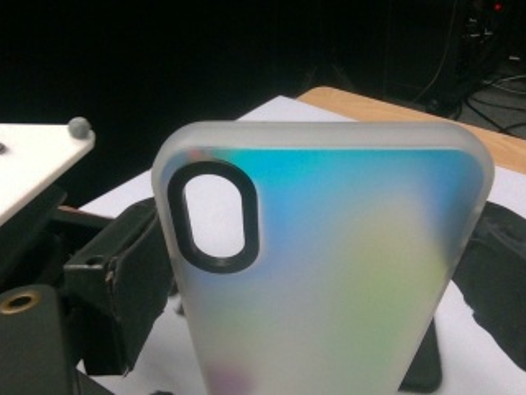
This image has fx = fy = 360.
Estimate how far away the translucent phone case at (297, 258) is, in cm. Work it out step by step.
Real size ≈ 6.5 cm
Endpoints: (171, 258), (461, 258)
Size in pixels = 461 - 171 = 290 px
Depth = focal length · real size / size in pixels = 360 · 6.5 / 290 = 8.1 cm
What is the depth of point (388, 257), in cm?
7.9
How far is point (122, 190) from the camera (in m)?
0.449
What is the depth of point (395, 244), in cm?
7.7
